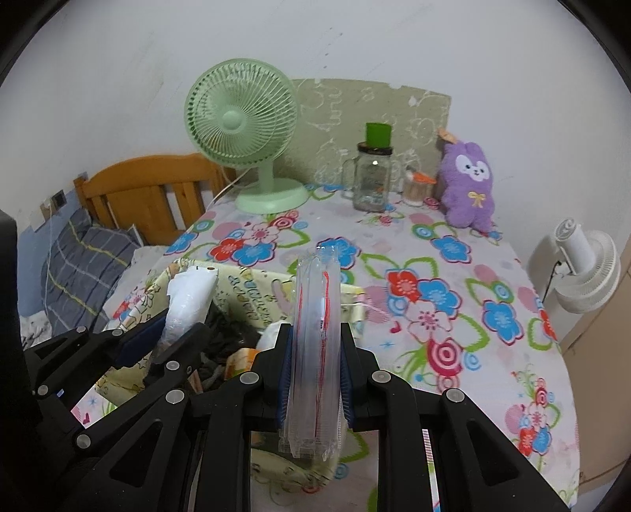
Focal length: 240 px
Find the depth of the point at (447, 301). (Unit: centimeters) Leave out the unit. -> 30.8
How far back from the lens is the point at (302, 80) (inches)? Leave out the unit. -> 17.7
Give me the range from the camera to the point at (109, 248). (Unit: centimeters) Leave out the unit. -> 67.3
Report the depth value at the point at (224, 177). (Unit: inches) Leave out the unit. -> 23.9
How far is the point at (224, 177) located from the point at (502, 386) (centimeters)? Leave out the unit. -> 74.0
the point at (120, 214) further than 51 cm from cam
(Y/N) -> Y
